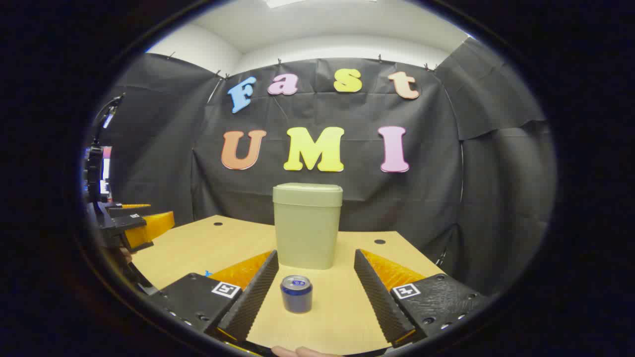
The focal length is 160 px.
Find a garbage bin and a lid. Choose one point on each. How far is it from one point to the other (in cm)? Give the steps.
Garbage bin: pixel (307, 225), depth: about 43.4 cm
Lid: pixel (307, 188), depth: about 42.9 cm
Difference in the image plane: about 12.2 cm
Depth difference = 43.4 - 42.9 = 0.5 cm
Distance = sqrt(difference in the image plane^2 + depth difference^2) = sqrt(12.2^2 + 0.5^2) = 12.2 cm
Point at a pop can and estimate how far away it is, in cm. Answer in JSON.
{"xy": [296, 293], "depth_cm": 21.5}
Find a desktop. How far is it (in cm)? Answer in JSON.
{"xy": [208, 248], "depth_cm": 47.5}
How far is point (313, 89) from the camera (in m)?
0.911
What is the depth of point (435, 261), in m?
0.732
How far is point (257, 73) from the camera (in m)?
0.926
